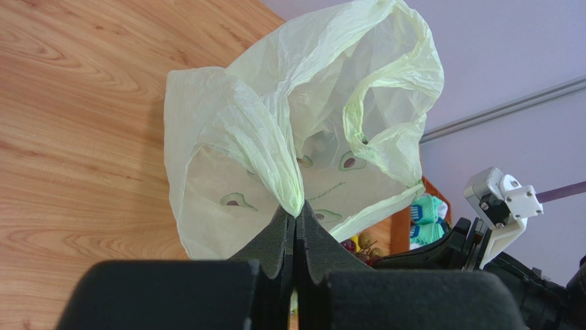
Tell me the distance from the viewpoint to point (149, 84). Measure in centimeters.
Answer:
Around 41.7 cm
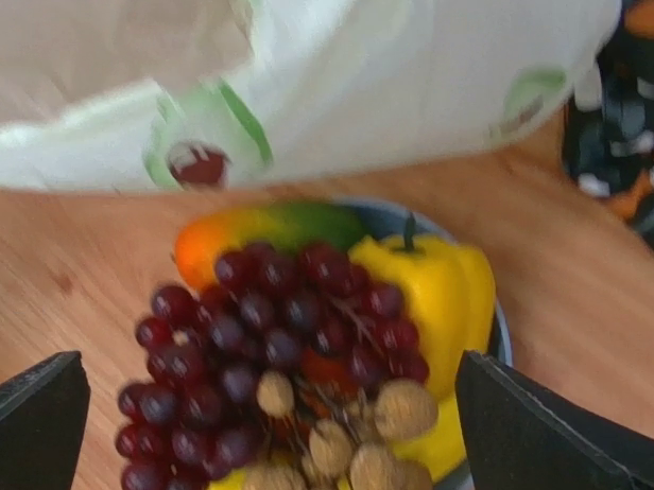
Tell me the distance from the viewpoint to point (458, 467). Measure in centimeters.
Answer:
Around 37.4 cm
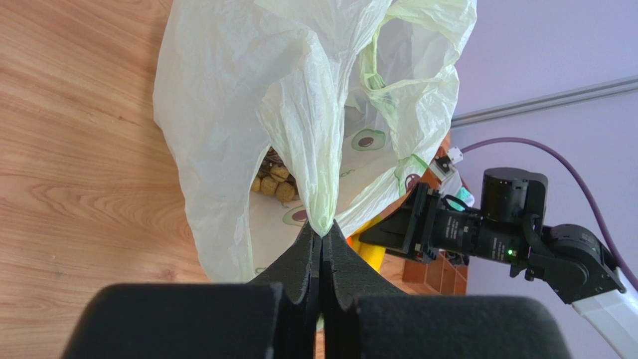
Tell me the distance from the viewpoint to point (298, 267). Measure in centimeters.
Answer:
Around 8.7 cm
